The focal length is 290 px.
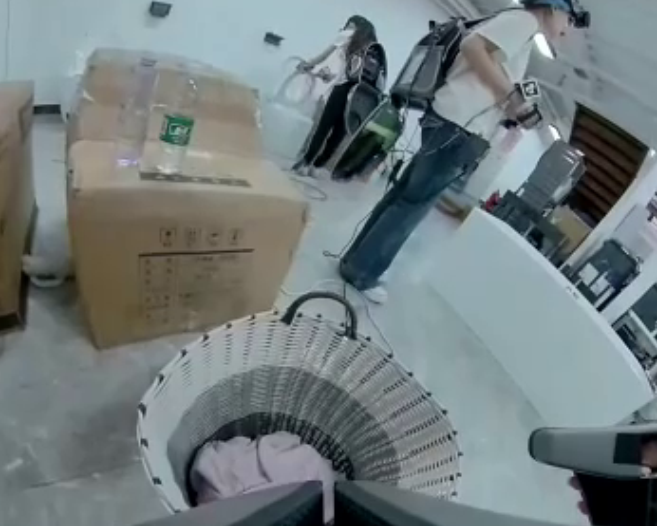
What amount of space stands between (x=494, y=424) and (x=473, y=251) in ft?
3.289

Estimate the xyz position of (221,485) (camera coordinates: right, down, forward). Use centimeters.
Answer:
(-18.6, 36.2, 36.5)

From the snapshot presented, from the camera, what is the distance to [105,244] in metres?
0.481

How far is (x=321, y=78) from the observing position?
2.691 metres

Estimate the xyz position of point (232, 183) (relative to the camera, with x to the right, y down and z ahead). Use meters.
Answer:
(-0.214, -0.187, 0.652)

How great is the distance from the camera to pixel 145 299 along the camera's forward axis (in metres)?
0.608

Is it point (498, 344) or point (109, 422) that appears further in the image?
point (498, 344)

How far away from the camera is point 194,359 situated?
1.108 feet

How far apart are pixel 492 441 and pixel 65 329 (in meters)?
1.518

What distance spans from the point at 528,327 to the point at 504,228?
589mm

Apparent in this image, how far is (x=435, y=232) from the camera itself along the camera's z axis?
2976 millimetres

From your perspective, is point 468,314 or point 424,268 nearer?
point 468,314

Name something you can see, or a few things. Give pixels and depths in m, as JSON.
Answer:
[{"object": "person", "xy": [458, 141], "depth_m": 1.008}, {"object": "basket", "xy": [384, 409], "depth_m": 0.468}, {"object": "cloth", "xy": [251, 462], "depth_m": 0.476}]

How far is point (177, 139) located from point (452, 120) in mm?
901

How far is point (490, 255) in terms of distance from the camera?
1551mm

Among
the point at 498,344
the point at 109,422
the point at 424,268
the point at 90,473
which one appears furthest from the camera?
the point at 424,268

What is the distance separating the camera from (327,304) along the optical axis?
1.178m

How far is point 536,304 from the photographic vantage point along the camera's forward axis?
1.315 m
